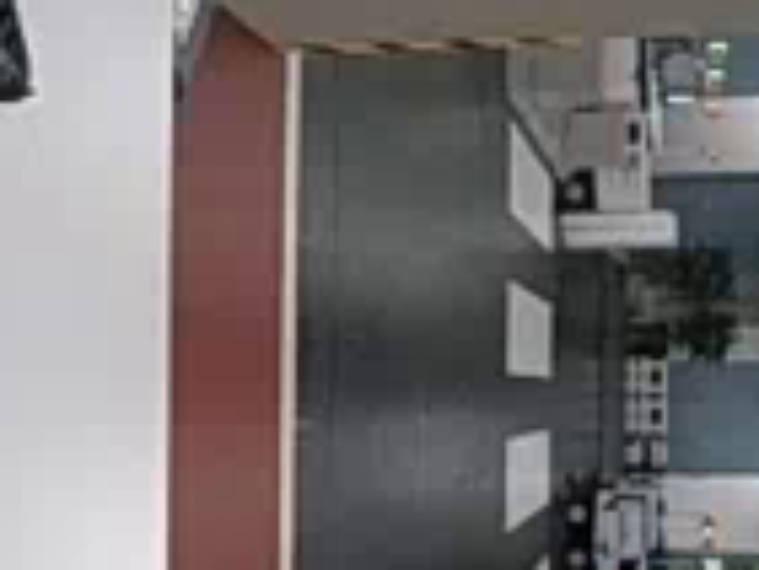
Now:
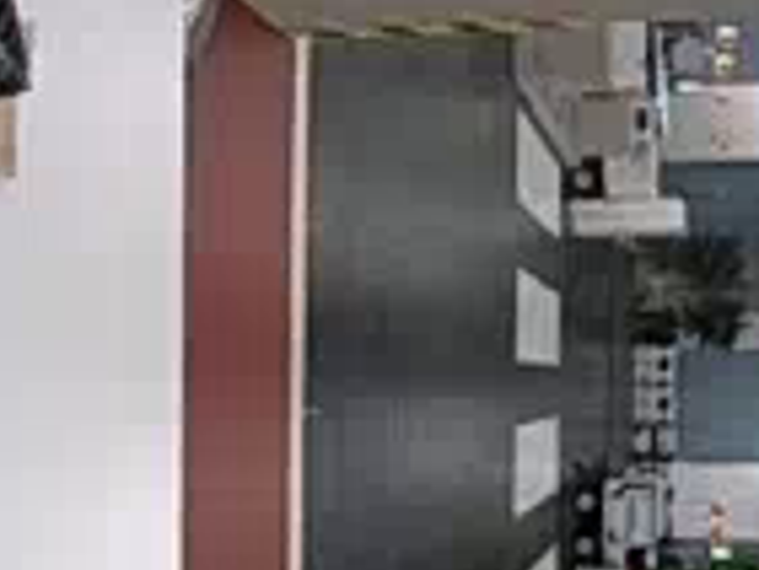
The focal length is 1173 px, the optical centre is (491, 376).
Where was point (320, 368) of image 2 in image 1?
[311, 378]
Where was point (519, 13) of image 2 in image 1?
[510, 30]
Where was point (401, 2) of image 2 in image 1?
[392, 18]
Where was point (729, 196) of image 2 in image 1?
[719, 208]
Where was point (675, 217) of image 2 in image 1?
[666, 230]
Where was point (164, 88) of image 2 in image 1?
[151, 108]
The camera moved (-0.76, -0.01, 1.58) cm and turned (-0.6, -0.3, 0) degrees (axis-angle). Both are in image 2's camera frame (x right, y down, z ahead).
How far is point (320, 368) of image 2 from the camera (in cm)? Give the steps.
In image 1: (311, 378)
Lens distortion: small
Without the rotation = (311, 378) rotated by (0.6, 0.3, 0) degrees = (317, 366)
Parallax in x = 317 − 320 = -3 px, too small to triangulate
Estimated depth ≈ 343.0 cm
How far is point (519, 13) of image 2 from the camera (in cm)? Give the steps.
In image 1: (510, 30)
Lens distortion: small
Without the rotation = (510, 30) rotated by (0.6, 0.3, 0) degrees = (516, 17)
Parallax in y = 17 − 13 = 4 px, too small to triangulate
Estimated depth ≈ 281.9 cm
